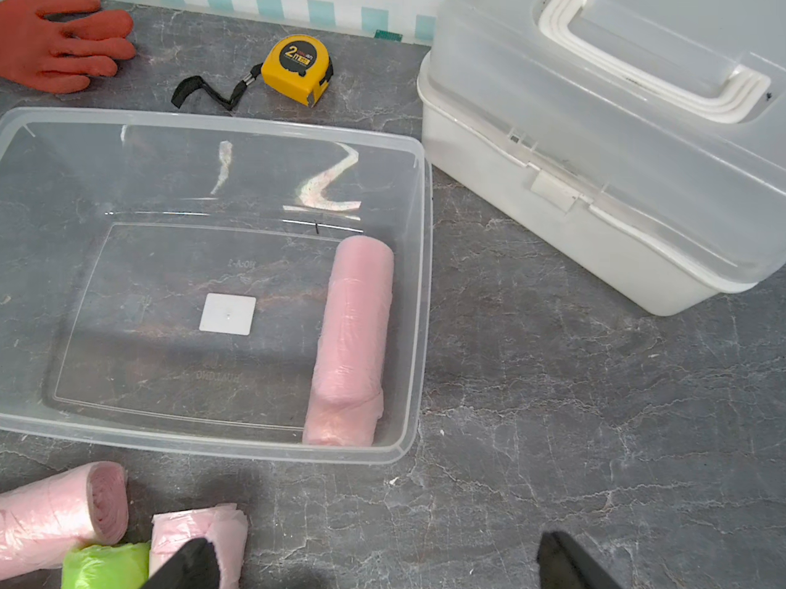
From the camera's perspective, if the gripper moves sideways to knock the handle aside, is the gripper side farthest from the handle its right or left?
left
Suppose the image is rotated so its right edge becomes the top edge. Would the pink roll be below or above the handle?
below
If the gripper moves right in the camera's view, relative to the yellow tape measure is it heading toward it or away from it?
away from it
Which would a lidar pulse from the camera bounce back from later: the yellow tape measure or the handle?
the yellow tape measure
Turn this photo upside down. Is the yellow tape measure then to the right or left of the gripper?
right
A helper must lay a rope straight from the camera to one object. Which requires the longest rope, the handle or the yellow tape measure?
the yellow tape measure
